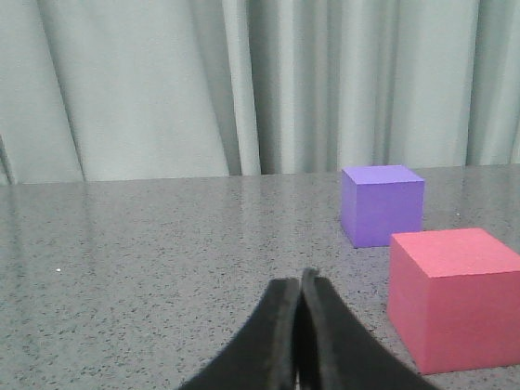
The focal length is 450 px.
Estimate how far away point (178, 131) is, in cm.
62.5
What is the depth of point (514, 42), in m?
0.64
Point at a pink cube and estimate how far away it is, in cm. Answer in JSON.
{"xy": [462, 292], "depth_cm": 23.5}
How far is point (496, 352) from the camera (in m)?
0.25
